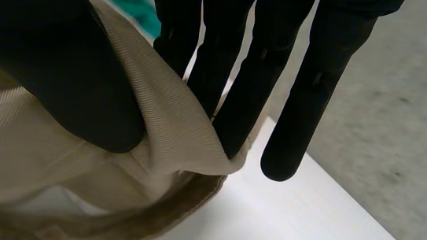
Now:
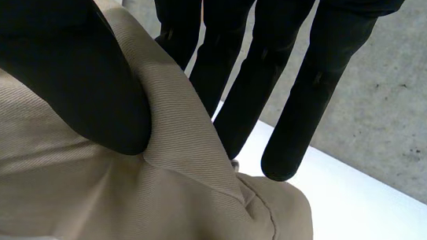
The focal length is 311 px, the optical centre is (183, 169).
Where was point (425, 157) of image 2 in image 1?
[402, 182]
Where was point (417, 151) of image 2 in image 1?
[397, 174]
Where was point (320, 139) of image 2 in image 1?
hidden
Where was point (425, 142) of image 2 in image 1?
[407, 166]
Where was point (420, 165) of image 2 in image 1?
[395, 189]
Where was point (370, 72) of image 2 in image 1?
[375, 78]
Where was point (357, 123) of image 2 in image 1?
[346, 129]
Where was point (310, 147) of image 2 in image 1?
hidden
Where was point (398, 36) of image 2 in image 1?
[414, 45]
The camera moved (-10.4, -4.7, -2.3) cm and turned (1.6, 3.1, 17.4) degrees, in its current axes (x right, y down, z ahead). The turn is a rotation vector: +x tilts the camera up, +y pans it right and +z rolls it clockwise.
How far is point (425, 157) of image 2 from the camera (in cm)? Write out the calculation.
Same point in image 1: (402, 182)
Lens distortion: small
With the camera's turn undone = (402, 182) rotated by (-1.6, -3.1, -17.4) degrees = (373, 129)
Parallax in x = 373 - 425 = -52 px
Pixels from centre = 373 - 183 = 190 px
Depth = (focal length · move right - pixels from centre · move ahead) / parallax = (311 · (-10.4) - 190 · (-2.3)) / (-52) = (-3234.4 - (-437)) / (-52) = -2797.4 / (-52) = 53.8 cm
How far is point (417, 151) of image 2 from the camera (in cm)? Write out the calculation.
Same point in image 1: (397, 174)
Lens distortion: small
With the camera's turn undone = (397, 174) rotated by (-1.6, -3.1, -17.4) degrees = (366, 123)
Parallax in x = 366 - 417 = -51 px
Pixels from centre = 366 - 183 = 183 px
Depth = (focal length · move right - pixels from centre · move ahead) / parallax = (311 · (-10.4) - 183 · (-2.3)) / (-51) = (-3234.4 - (-420.9)) / (-51) = -2813.5 / (-51) = 55.2 cm
